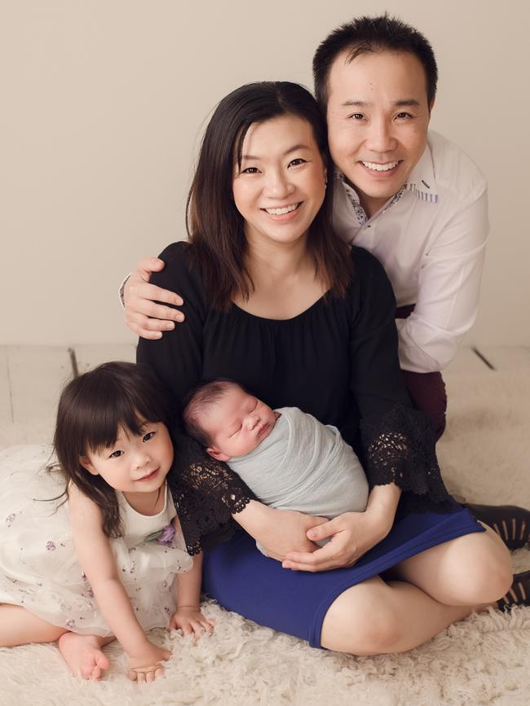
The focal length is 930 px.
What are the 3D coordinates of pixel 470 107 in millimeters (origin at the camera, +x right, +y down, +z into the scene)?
(677, -810, 3059)

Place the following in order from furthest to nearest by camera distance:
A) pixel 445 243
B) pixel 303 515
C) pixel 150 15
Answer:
pixel 150 15 > pixel 445 243 > pixel 303 515

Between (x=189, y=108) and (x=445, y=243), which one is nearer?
(x=445, y=243)

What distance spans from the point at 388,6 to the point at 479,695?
83.9 inches

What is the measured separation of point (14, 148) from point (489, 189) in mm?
1590

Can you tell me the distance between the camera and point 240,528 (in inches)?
68.4

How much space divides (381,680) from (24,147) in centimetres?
206

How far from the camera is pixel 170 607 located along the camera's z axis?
1.77 meters

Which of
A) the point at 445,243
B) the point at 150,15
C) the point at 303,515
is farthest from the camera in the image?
the point at 150,15

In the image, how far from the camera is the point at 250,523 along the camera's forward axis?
64.3 inches

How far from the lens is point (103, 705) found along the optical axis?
1.53m

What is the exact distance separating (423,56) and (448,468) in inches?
41.5

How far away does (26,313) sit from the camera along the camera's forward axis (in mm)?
3156

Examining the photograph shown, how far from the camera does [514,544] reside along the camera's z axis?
206 centimetres

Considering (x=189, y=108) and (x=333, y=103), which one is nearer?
(x=333, y=103)

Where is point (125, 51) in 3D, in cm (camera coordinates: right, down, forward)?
(-43, -93, 286)

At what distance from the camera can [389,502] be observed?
1.68 m

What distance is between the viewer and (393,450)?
67.9 inches

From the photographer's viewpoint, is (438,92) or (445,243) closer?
(445,243)

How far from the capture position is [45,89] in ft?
9.46

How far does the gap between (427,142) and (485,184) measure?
0.51 feet

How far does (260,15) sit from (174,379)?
62.5 inches

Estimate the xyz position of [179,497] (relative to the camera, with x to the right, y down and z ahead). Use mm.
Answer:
(-157, 268, 1708)
